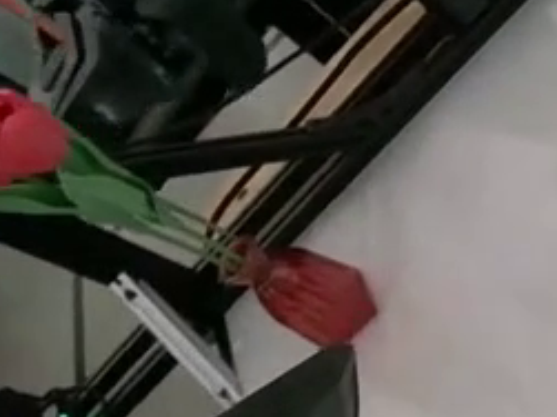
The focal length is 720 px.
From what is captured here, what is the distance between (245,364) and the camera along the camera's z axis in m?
0.66

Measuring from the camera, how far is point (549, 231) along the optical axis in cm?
45.5

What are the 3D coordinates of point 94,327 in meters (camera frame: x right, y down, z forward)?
(-0.745, 0.503, 3.221)

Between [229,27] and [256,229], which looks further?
[256,229]

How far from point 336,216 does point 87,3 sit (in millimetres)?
288

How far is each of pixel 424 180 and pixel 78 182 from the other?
290 mm

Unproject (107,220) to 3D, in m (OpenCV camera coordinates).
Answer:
(-0.090, 0.008, 0.425)

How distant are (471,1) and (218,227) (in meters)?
0.35

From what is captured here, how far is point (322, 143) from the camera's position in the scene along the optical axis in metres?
0.64

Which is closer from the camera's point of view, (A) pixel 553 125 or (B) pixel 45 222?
(A) pixel 553 125

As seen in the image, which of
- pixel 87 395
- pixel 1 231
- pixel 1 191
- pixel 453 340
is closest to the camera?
pixel 1 191

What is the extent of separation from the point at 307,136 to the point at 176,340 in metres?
0.21

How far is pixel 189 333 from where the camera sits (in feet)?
2.19

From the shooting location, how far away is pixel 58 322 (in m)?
3.53

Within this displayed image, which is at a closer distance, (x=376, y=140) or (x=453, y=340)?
(x=453, y=340)

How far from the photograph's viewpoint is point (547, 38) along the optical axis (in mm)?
543

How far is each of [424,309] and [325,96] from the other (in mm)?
300

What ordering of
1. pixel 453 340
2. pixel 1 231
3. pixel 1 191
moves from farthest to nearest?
pixel 1 231 → pixel 453 340 → pixel 1 191

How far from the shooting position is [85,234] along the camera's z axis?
0.66m

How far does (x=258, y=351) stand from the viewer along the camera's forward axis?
2.144 feet

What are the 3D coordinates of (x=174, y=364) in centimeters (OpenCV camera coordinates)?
(-10.1, 15.9, 75.7)

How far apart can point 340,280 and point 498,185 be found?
0.464 ft

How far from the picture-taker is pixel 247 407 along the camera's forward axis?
8.2 centimetres
